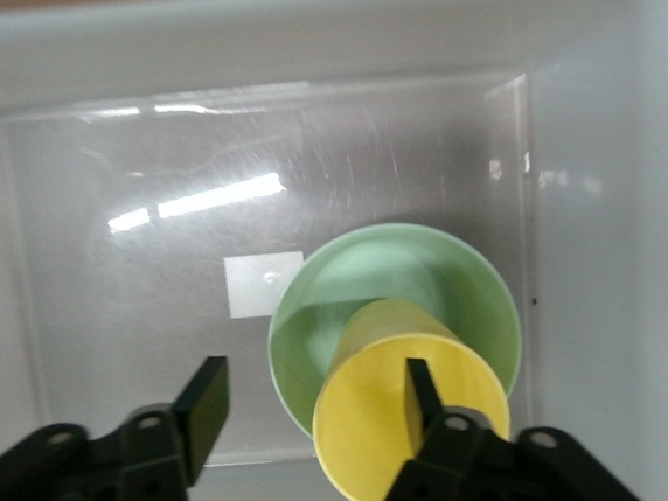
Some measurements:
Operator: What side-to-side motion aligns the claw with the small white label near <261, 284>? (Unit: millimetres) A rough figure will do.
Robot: left by 37
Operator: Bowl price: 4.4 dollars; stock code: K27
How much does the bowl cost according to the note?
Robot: The bowl costs 4.4 dollars.
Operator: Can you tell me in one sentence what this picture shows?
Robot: A robot's black gripper fingers reach into a plastic bin, with one finger inside a yellow cup that overlaps a light green bowl.
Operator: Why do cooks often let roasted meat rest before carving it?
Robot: Resting helps the meat hold on to more of its juices when it is cut.
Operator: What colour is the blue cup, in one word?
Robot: Yellow
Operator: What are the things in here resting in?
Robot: A pale plastic bin
